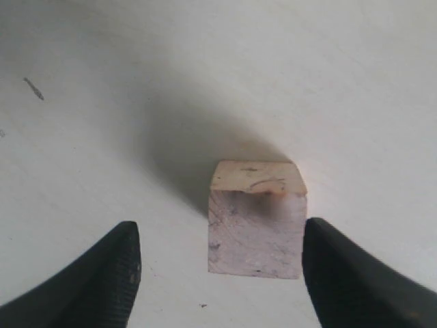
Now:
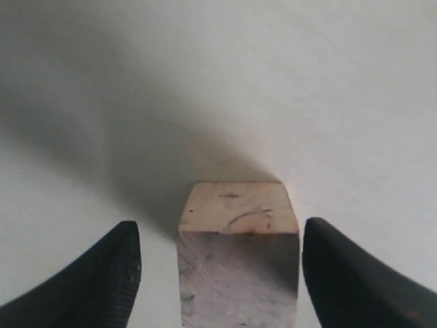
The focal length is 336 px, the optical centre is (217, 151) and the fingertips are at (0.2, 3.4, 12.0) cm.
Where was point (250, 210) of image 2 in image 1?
[268, 178]
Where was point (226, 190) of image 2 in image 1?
[246, 166]
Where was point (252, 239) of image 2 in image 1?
[269, 197]
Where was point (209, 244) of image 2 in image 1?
[234, 201]
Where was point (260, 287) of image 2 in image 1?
[274, 239]
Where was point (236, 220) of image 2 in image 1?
[256, 184]
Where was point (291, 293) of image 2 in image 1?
[299, 244]
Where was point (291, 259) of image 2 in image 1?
[300, 215]
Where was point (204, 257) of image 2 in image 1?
[229, 212]
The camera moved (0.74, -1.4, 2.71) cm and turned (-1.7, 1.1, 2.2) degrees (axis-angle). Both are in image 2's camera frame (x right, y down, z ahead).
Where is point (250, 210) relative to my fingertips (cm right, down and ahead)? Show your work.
In image 1: (268, 178)
Lens distortion: small
Corrected for the turn = (268, 178) rotated by (1.7, -1.1, -2.2) degrees = (262, 166)
Shift in y = 166 − 210 = -44 px
Pixels from centre = 166 − 151 = 15 px
Depth = (focal length × move down − pixels from centre × move ahead) ÷ shift = (336 × (-1.4) − 15 × 2.71) ÷ (-44) = (-470.4 − 40.65) ÷ (-44) = -511.05 ÷ (-44) = 11.6 cm
Right of the camera = (x − centre x) × depth ÷ focal length = (250 − 217) × 11.6 ÷ 336 = 1.1 cm
Down from the camera = (y − centre y) × depth ÷ focal length = (210 − 151) × 11.6 ÷ 336 = 2.0 cm
Offset = (right, down, depth) − fingertips = (1.1, 2.0, 11.6) − (0.2, 3.4, 12.0) = (0.9, -1.4, -0.4) cm
Between the fingers? maybe
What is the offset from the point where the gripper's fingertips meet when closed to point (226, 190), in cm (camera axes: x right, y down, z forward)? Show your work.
In image 1: (246, 166)
Lens distortion: small
Corrected for the turn = (246, 166) rotated by (1.7, -1.1, -2.2) degrees = (240, 155)
Shift in y = 155 − 190 = -35 px
Pixels from centre = 155 − 151 = 4 px
Depth = (focal length × move down − pixels from centre × move ahead) ÷ shift = (336 × (-1.4) − 4 × 2.71) ÷ (-35) = (-470.4 − 10.84) ÷ (-35) = -481.24 ÷ (-35) = 13.7 cm
Right of the camera = (x − centre x) × depth ÷ focal length = (226 − 217) × 13.7 ÷ 336 = 0.4 cm
Down from the camera = (y − centre y) × depth ÷ focal length = (190 − 151) × 13.7 ÷ 336 = 1.6 cm
Offset = (right, down, depth) − fingertips = (0.4, 1.6, 13.7) − (0.2, 3.4, 12.0) = (0.2, -1.8, 1.7) cm
Between the fingers? no
